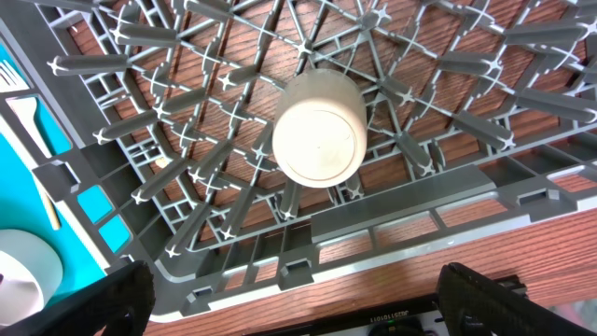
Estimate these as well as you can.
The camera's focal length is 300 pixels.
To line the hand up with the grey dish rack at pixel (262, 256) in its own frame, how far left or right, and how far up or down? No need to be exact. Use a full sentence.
Aligning the claw with the grey dish rack at pixel (262, 256) in gripper coordinates takes 3 cm left and 13 cm down.

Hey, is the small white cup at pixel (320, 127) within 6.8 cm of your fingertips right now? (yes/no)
no

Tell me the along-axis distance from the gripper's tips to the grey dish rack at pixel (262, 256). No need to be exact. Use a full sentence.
Along where the gripper points, the separation between its tips and the grey dish rack at pixel (262, 256) is 16 cm.

